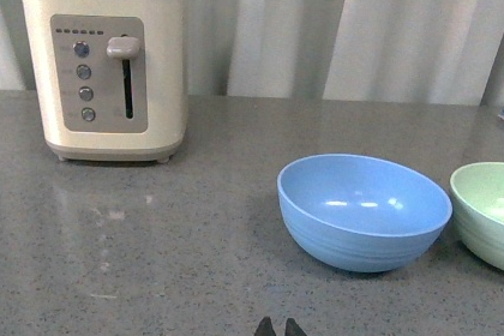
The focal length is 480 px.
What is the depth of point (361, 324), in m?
0.325
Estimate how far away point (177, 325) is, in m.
0.315
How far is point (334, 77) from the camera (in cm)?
74.8
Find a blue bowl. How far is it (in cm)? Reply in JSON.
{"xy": [364, 213], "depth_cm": 42.5}
